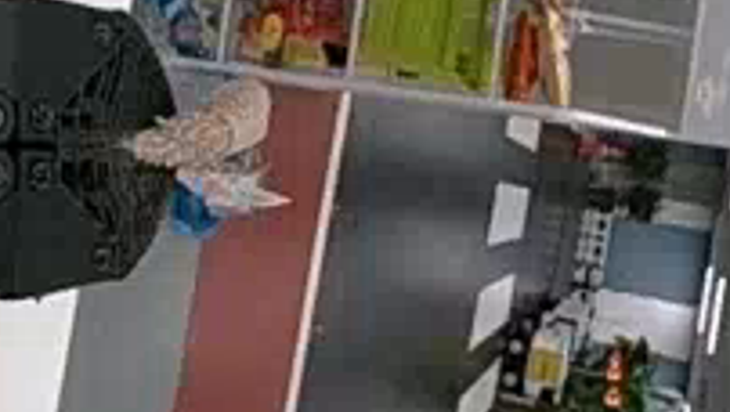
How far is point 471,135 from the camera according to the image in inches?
217.80

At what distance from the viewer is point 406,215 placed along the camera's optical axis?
4339 mm

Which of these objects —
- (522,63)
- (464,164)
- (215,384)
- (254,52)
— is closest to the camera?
(522,63)

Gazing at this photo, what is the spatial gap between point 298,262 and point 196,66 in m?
1.567

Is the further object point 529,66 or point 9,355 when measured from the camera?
point 529,66

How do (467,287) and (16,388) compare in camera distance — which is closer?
(16,388)

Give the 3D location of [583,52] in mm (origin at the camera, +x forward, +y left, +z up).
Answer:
(1974, -572, 401)

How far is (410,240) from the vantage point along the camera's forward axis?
448.1 centimetres

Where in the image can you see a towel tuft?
[215,128]

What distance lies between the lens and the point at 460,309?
6232 millimetres

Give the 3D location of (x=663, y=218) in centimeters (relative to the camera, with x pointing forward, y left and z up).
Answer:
(1414.6, -555.7, -23.6)

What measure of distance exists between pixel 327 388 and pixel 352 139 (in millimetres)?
1150

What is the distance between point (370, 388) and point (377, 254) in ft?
2.576

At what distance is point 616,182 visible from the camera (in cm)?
1442.4

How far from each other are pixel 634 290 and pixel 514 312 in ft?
20.796

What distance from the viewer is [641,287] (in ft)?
47.034

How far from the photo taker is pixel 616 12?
1.963 metres

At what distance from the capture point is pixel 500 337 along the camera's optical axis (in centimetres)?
841.0
